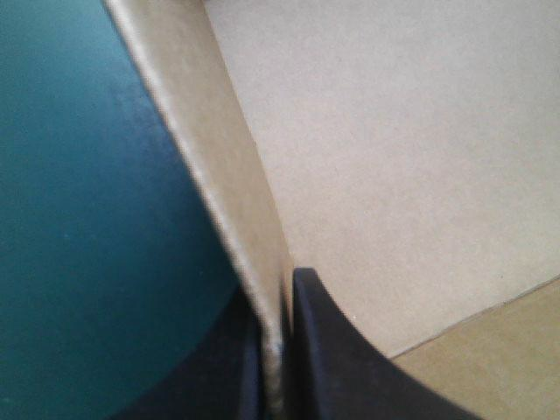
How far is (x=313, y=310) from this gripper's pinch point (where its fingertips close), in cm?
2.9

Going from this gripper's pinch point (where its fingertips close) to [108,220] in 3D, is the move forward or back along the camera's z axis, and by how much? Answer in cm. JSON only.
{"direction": "forward", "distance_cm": 5.9}

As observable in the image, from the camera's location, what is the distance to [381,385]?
0.066 meters

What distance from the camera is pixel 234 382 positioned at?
0.222ft

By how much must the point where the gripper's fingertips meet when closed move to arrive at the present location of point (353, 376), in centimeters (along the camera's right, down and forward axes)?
(1.1, -0.2, -5.1)

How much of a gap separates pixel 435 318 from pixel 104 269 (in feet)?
0.482

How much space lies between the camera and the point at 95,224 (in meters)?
0.179

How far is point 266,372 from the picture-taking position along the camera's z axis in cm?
8.8

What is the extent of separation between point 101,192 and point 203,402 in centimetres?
13.4

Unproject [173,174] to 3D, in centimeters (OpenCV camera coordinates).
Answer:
(-4.3, -0.6, 18.1)

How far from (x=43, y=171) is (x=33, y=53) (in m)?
0.046

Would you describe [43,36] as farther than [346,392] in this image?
Yes

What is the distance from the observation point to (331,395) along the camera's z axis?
6.3 centimetres

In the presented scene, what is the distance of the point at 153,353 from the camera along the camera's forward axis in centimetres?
18.6

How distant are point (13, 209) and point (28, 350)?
0.058 m

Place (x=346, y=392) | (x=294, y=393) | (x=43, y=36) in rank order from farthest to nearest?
1. (x=43, y=36)
2. (x=294, y=393)
3. (x=346, y=392)

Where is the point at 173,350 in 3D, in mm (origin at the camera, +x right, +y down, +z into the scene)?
(-44, 70, 187)

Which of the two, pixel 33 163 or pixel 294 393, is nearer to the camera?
pixel 294 393

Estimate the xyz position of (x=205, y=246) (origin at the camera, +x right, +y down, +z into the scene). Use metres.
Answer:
(-0.031, 0.025, 0.185)

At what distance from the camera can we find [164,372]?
18.8cm

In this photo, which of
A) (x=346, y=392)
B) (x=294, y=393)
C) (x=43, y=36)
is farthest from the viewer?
(x=43, y=36)

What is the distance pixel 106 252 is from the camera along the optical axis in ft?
0.592

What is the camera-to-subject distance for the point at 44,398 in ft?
0.595

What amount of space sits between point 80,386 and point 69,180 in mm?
87

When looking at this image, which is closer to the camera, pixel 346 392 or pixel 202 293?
pixel 346 392

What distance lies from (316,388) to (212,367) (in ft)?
0.060

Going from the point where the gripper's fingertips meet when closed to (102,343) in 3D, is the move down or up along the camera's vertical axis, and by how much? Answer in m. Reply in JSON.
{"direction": "down", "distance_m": 0.034}
